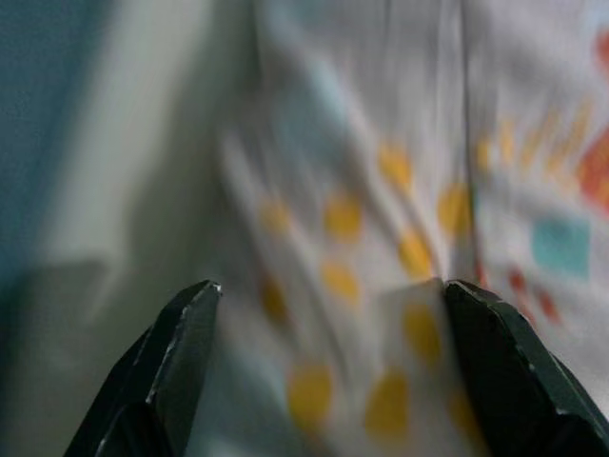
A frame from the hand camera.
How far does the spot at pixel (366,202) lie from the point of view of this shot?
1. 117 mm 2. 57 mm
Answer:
1
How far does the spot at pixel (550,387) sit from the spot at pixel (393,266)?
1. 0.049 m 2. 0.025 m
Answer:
1
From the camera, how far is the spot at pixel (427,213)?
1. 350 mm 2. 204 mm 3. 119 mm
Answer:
3
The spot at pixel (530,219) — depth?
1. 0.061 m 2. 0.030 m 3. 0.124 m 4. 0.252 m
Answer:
3
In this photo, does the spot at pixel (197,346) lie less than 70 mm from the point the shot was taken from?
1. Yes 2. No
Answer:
2
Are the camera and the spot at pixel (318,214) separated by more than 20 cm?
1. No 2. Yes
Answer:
1
